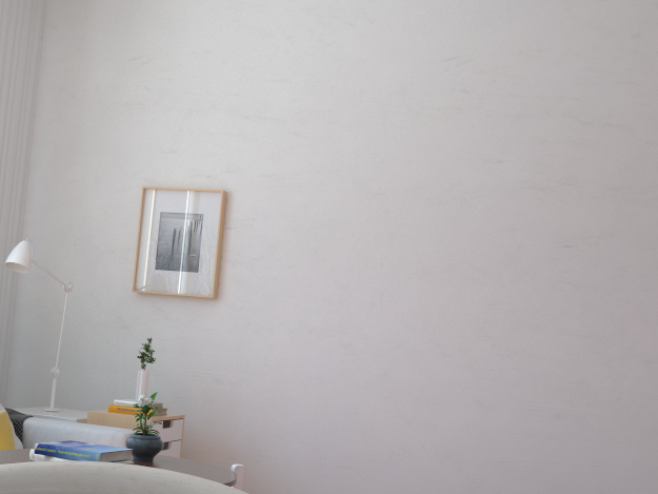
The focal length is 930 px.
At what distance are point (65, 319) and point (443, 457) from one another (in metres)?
2.02

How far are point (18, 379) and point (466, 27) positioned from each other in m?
2.81

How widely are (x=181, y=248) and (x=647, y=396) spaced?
7.37 ft

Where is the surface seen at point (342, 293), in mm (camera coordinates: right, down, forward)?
(64, 217, 4349)

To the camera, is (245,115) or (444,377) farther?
(245,115)

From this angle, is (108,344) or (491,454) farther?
(108,344)

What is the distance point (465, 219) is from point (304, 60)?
3.64 ft

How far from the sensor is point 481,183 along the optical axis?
167 inches

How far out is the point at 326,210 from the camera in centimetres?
443

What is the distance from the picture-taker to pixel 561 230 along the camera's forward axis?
4.13m

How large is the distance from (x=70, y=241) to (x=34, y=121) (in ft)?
2.22

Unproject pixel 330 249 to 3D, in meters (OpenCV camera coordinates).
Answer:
(0.00, 0.01, 4.39)

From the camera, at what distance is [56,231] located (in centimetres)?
479

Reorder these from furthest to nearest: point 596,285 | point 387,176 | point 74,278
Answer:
point 74,278 > point 387,176 > point 596,285

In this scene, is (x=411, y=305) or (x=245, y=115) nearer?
(x=411, y=305)

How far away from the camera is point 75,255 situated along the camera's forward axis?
4.74 meters

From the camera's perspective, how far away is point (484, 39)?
14.2 feet

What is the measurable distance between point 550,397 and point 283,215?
58.8 inches

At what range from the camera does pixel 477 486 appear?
13.4 feet

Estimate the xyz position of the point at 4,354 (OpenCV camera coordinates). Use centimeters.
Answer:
(-161, 53, 458)

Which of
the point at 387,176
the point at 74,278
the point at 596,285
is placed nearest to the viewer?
the point at 596,285

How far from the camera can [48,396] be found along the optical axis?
468cm

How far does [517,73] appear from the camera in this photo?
4.27 meters
